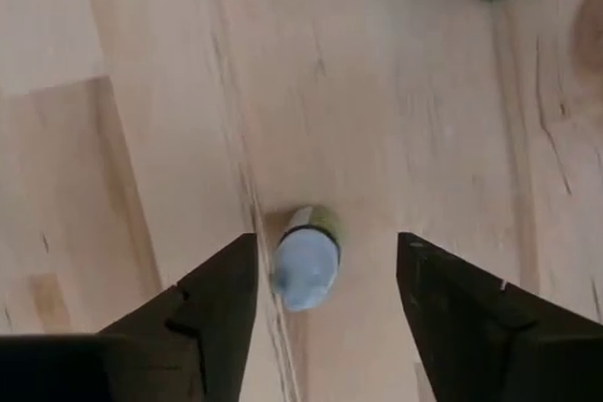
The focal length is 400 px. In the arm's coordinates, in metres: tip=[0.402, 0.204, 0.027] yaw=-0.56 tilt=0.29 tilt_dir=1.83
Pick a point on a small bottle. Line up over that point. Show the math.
Small bottle: pixel (307, 253)
Spot straight below the gripper: (333, 243)
Error right in the image ≈ -0.006 m
Error up in the image ≈ -0.001 m
Image right, in the arm's axes = (cos(yaw), sin(yaw)) = (cos(-0.56), sin(-0.56)) = (0.847, -0.531)
Image up, in the arm's axes = (-sin(yaw), cos(yaw)) = (0.531, 0.847)
Move = error right × image right + error up × image up = -0.006 × (0.847, -0.531) + (-0.001) × (0.531, 0.847) = (-0.006, 0.002) m
Goal = tip + move = (0.402, 0.204) + (-0.006, 0.002) = (0.396, 0.206) m
Length of the move = √((-0.006)² + 0.002²) = 0.006 m
Already lined up (within 0.02 m)? 0.006 < 0.02, so yes
